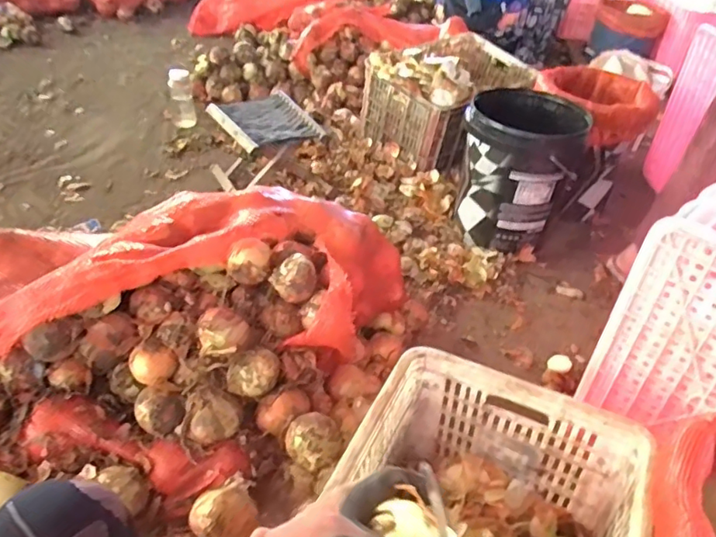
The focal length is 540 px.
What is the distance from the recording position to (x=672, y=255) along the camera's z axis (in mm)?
731

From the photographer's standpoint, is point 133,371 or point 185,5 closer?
point 133,371

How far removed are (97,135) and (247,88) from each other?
0.545 m

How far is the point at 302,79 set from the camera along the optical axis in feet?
6.684

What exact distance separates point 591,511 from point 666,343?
11.16 inches

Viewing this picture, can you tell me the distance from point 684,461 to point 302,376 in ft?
1.795

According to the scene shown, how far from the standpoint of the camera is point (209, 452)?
2.668ft

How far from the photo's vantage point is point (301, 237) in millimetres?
1056

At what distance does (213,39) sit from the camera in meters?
2.402

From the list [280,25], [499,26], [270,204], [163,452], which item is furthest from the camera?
[280,25]

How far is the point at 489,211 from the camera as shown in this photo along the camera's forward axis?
54.74 inches

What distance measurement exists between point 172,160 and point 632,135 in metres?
1.339

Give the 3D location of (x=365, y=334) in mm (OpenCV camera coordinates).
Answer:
(17, 141, 1167)

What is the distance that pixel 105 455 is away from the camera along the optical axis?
78.8 centimetres

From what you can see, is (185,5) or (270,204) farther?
(185,5)

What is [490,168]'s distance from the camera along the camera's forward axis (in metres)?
1.322

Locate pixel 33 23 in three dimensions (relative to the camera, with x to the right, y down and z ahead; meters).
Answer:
(-1.284, -0.969, 2.162)

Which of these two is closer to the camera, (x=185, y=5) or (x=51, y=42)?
(x=51, y=42)

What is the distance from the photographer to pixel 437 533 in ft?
1.250

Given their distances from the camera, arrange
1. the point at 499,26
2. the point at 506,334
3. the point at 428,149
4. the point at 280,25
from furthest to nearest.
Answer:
1. the point at 280,25
2. the point at 499,26
3. the point at 428,149
4. the point at 506,334

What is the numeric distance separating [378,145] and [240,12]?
1.174 metres

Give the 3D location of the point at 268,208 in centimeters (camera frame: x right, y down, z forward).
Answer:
(-17.3, -11.7, 105.3)

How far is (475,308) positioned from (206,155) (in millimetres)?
1014
